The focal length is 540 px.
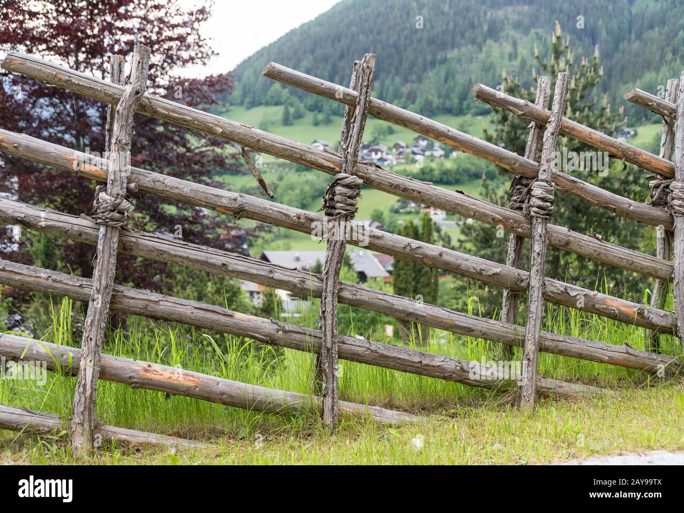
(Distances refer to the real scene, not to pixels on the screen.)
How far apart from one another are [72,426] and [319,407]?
1255mm

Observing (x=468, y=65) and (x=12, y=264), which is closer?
(x=12, y=264)

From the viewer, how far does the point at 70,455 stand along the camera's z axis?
8.64 ft

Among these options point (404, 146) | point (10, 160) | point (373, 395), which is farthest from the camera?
point (404, 146)

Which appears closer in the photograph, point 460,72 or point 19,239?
point 19,239

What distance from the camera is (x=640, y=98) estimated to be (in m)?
3.85

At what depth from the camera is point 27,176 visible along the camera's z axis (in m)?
5.72

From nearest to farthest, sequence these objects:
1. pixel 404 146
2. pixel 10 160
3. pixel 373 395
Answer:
pixel 373 395 → pixel 10 160 → pixel 404 146

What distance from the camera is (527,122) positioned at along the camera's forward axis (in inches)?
340

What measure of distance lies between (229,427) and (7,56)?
2.22 m

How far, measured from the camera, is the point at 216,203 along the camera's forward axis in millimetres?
2970

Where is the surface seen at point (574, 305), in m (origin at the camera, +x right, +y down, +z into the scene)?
(1.58, 0.33, 3.69)

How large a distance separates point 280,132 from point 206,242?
38335 millimetres

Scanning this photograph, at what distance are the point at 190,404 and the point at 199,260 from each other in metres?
0.84

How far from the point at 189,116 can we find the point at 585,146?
7.26m

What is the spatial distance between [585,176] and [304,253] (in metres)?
29.9

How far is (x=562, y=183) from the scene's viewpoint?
3684mm

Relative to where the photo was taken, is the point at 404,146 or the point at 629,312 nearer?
the point at 629,312

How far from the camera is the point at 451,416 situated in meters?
3.40

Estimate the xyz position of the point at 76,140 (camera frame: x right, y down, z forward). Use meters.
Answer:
(-3.13, -1.37, 6.39)

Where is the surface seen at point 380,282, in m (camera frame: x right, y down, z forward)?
(2.16, 1.45, 30.77)

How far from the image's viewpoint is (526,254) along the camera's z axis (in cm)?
862

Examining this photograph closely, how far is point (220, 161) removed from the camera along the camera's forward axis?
6.86m
